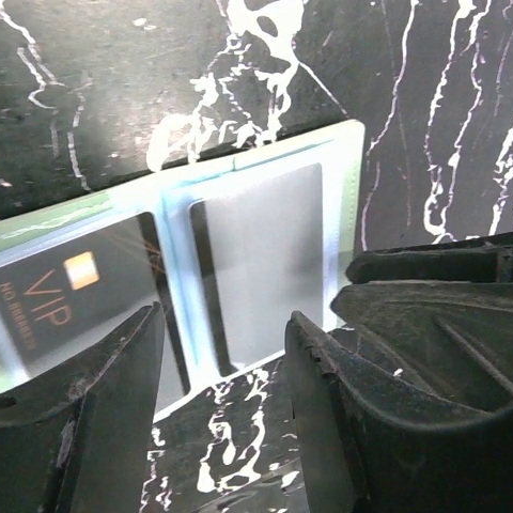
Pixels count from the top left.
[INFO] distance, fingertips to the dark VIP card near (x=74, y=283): 0.048 m
